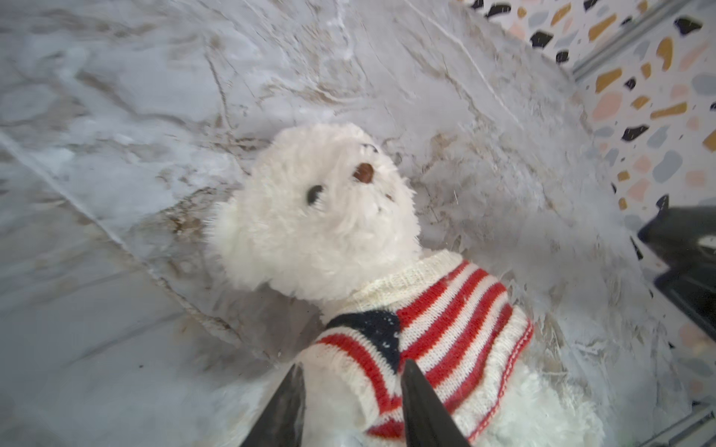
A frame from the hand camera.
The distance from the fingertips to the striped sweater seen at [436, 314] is 0.075 m.
